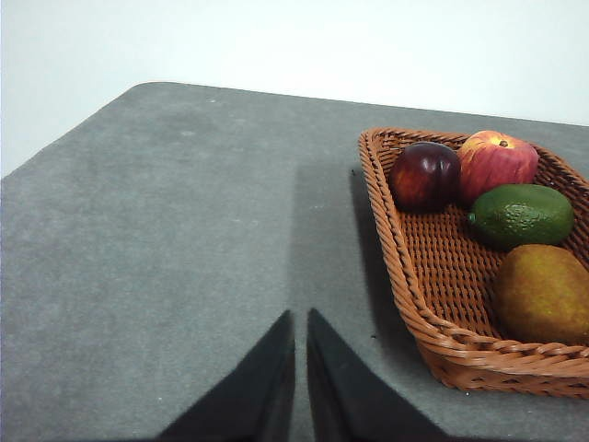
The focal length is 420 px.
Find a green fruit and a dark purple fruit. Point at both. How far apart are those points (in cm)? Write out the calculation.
Green fruit: pixel (522, 215), depth ≈ 32.4 cm
Dark purple fruit: pixel (425, 176), depth ≈ 36.2 cm
Difference across the image ≈ 7.1 cm
Depth difference = 36.2 - 32.4 = 3.8 cm
Straight-line distance = sqrt(difference across the image^2 + depth difference^2) = sqrt(7.1^2 + 3.8^2) = 8.1 cm
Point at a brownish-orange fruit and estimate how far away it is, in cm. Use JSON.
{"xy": [543, 293], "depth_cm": 24.2}
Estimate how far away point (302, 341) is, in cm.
26.5
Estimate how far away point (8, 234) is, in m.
0.328
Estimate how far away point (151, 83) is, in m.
0.706
